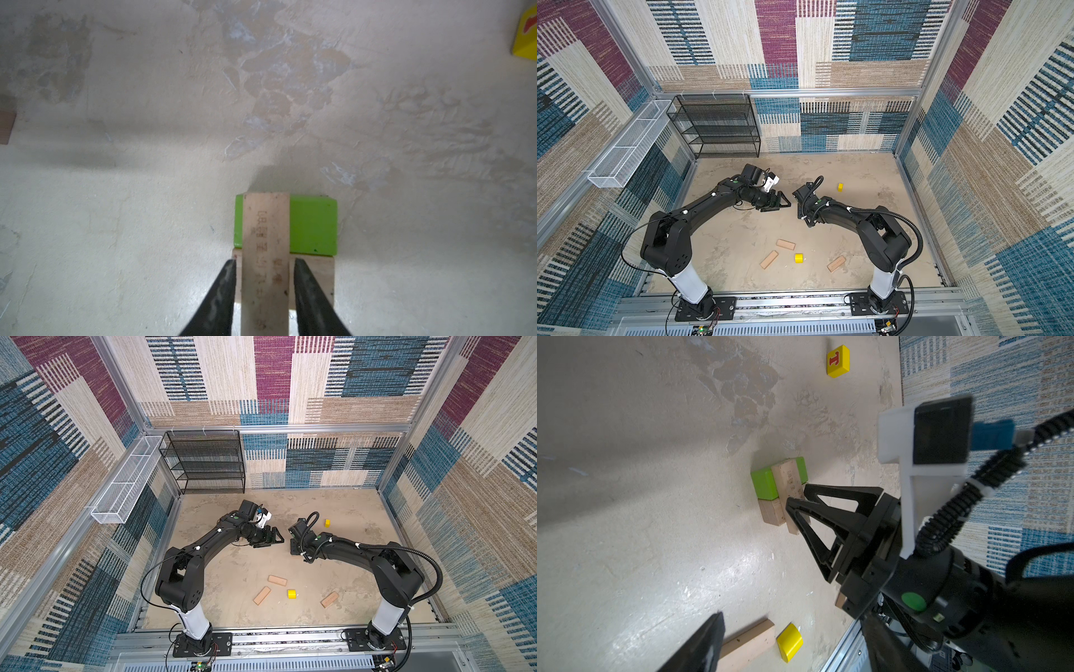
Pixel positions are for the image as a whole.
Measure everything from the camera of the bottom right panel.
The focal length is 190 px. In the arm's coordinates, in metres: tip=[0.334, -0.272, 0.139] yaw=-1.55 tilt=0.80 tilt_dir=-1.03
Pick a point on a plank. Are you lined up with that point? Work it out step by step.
Plank: pixel (789, 482)
Spot straight below the gripper: (707, 543)
Gap right in the image ≈ 0.070 m
Gap up in the image ≈ 0.057 m
Image right, in the arm's axes = (cos(yaw), sin(yaw)) = (cos(-1.55), sin(-1.55)) = (0.021, -1.000)
Image up, in the arm's axes = (-sin(yaw), cos(yaw)) = (1.000, 0.021)
Move = gap right × image right + gap up × image up = 0.070 × (0.021, -1.000) + 0.057 × (1.000, 0.021) = (0.058, -0.069) m
Goal = tip + move = (0.334, -0.272) + (0.058, -0.069) = (0.392, -0.341) m
Length of the move = √(0.058² + (-0.069)²) = 0.090 m
Lined up (within 0.02 m)? 0.090 ≥ 0.02, so no
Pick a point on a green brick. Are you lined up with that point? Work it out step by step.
Green brick: pixel (765, 483)
Spot straight below the gripper: (707, 543)
Gap right in the image ≈ 0.053 m
Gap up in the image ≈ 0.055 m
Image right, in the arm's axes = (cos(yaw), sin(yaw)) = (cos(-1.55), sin(-1.55)) = (0.021, -1.000)
Image up, in the arm's axes = (-sin(yaw), cos(yaw)) = (1.000, 0.021)
Move = gap right × image right + gap up × image up = 0.053 × (0.021, -1.000) + 0.055 × (1.000, 0.021) = (0.056, -0.052) m
Goal = tip + move = (0.334, -0.272) + (0.056, -0.052) = (0.390, -0.324) m
Length of the move = √(0.056² + (-0.052)²) = 0.076 m
Lined up (within 0.02 m)? 0.076 ≥ 0.02, so no
